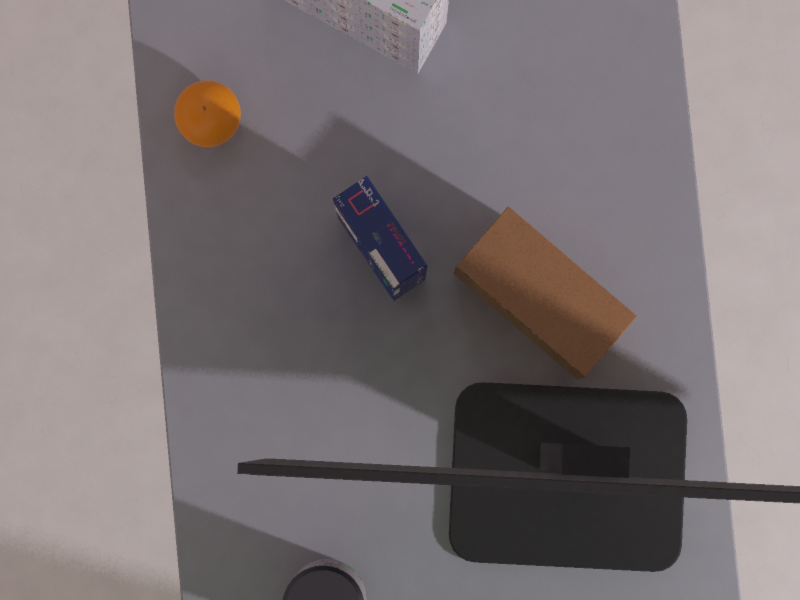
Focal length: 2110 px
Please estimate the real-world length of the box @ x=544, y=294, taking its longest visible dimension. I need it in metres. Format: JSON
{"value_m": 0.15}
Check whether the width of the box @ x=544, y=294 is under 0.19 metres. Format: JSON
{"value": true}
